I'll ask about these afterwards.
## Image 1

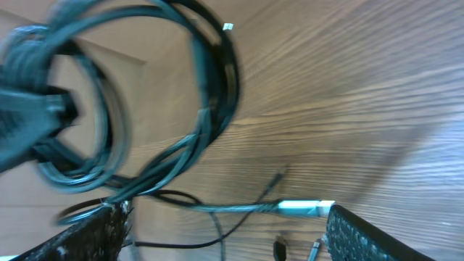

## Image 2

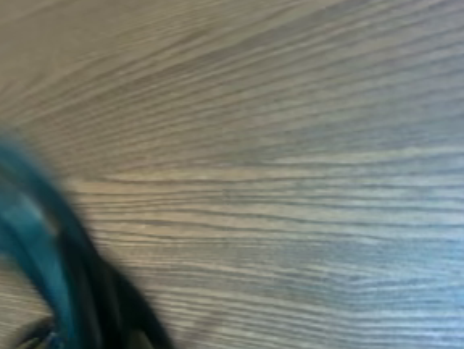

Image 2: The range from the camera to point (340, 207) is 32.6 centimetres.
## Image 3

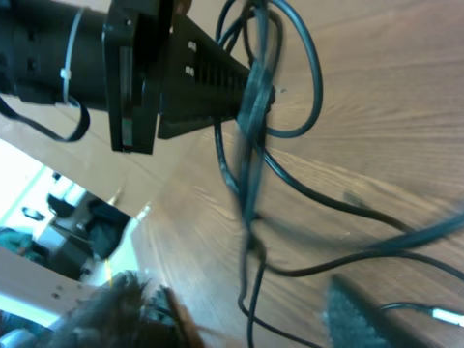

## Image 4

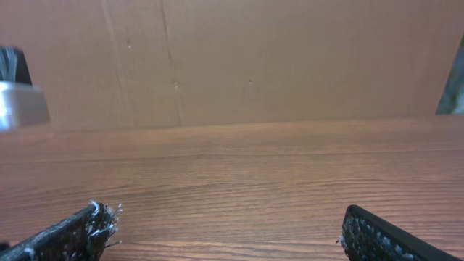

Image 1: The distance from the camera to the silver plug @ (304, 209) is 30.9 centimetres.
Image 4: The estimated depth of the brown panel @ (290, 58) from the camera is 56.9 centimetres.
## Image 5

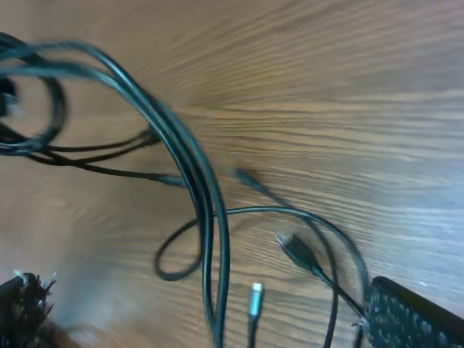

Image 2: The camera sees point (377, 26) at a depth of 35.8 centimetres.
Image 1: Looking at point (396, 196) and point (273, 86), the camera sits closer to point (396, 196).
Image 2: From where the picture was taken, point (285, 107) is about 36.6 centimetres away.
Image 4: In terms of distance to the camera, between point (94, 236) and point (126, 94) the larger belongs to point (126, 94).
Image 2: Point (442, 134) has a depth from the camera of 31.7 centimetres.
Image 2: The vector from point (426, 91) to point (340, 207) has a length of 8.2 centimetres.
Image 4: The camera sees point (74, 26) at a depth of 56.7 centimetres.
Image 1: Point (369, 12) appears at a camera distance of 28.3 centimetres.
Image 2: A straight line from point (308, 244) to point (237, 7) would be 19.9 centimetres long.
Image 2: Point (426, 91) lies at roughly 33.0 centimetres from the camera.
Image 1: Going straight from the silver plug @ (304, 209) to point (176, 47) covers 66.2 centimetres.
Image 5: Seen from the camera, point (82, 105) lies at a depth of 61.2 centimetres.
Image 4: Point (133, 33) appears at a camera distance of 56.6 centimetres.
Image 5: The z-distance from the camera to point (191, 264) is 35.3 centimetres.
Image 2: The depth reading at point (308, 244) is 32.7 centimetres.
